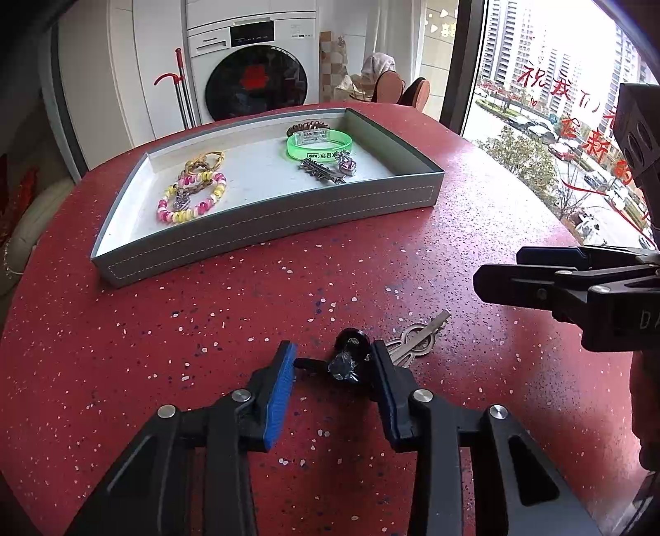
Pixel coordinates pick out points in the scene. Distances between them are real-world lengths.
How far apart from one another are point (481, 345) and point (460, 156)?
0.28 meters

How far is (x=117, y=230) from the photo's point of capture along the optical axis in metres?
0.16

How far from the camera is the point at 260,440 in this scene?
2.52 inches

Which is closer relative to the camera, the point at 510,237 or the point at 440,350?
the point at 440,350

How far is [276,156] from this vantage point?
0.26 metres

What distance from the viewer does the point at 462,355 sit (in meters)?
0.13

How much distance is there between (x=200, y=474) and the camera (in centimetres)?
8.8

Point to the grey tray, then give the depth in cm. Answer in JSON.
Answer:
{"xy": [268, 223], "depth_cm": 16.6}

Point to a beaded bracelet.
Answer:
(192, 198)

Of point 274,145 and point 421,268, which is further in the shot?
point 274,145

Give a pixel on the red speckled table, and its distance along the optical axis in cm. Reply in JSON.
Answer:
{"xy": [206, 313], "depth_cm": 14.2}

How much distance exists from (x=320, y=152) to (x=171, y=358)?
22.4 cm

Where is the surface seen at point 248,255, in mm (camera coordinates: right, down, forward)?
(-59, -19, 171)

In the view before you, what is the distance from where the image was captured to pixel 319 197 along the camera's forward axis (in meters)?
0.16

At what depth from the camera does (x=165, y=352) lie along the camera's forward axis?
0.12 meters

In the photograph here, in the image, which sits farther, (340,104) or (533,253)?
(340,104)

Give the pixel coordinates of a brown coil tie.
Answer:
[307,126]

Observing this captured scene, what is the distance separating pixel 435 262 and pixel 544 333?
10.2cm

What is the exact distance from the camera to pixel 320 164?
229 millimetres

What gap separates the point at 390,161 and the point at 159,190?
26.4 centimetres

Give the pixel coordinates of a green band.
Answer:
[320, 144]

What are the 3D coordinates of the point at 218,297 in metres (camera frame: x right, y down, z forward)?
(-0.073, 0.009, 0.150)

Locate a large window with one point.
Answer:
(557, 124)
